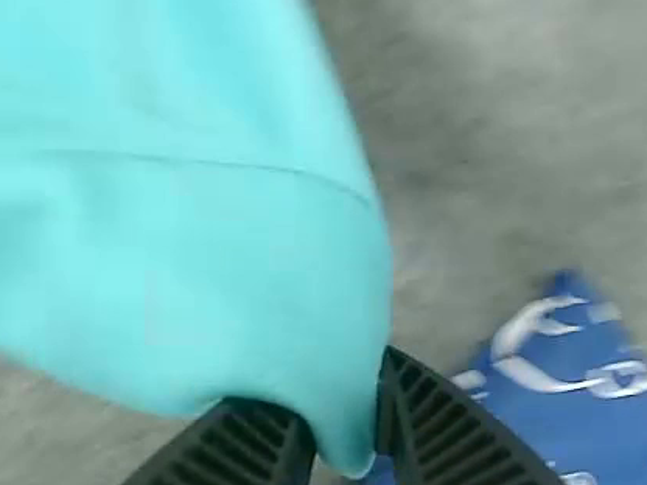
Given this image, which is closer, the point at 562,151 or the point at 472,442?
the point at 472,442

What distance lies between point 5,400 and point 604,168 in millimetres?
267

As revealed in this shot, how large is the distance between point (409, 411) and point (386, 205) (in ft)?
0.62

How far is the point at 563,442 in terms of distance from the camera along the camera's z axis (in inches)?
11.95

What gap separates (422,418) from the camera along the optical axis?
0.11 metres

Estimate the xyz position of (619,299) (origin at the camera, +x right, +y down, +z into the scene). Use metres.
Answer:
(0.142, 0.027, 0.324)

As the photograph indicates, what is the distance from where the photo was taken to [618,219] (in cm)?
31.9

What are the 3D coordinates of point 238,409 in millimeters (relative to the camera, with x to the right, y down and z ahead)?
(-13, 27, 115)

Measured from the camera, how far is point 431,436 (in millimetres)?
107

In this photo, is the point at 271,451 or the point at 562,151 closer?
the point at 271,451

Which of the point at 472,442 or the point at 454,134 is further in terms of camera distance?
the point at 454,134

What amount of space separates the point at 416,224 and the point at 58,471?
17.1 cm

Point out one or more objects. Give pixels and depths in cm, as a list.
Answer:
- blue shirt (580, 439): 30.5 cm

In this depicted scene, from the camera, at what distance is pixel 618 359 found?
30.3 cm

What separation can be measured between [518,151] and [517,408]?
0.370ft

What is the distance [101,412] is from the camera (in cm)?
28.6

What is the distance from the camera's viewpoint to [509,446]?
10.0 centimetres

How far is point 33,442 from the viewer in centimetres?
28.2
